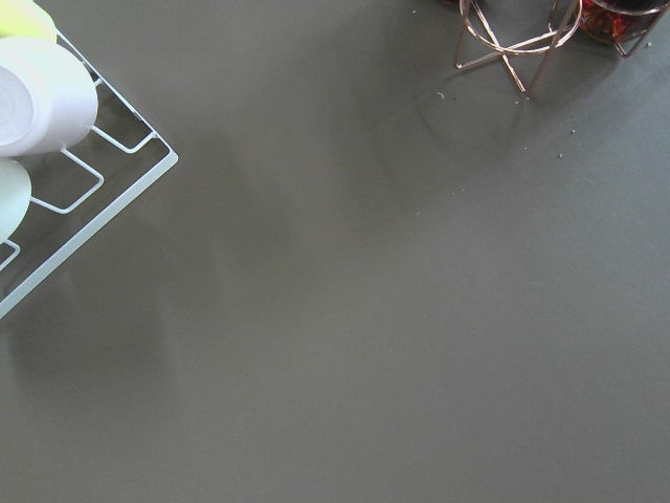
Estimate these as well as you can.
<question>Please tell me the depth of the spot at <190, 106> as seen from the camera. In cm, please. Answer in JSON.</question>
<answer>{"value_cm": 41.9}</answer>
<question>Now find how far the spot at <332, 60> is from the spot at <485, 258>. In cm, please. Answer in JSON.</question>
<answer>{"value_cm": 21.2}</answer>
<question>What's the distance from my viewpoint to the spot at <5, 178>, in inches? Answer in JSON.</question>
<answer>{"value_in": 11.8}</answer>
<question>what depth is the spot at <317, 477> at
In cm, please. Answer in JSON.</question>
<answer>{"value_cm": 33.6}</answer>
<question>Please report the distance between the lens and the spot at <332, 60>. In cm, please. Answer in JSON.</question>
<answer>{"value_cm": 41.8}</answer>
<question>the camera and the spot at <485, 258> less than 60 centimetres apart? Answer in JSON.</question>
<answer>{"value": true}</answer>
